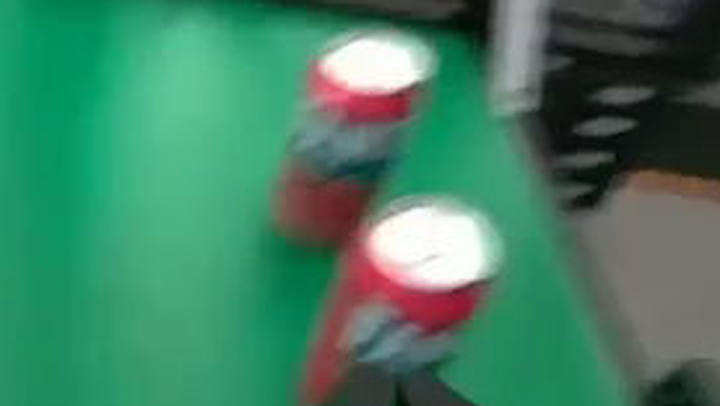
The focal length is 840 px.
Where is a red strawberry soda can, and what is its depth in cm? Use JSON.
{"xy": [424, 256], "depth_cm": 36.6}
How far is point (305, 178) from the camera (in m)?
0.492
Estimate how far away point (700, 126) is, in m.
2.442
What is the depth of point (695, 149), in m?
2.343
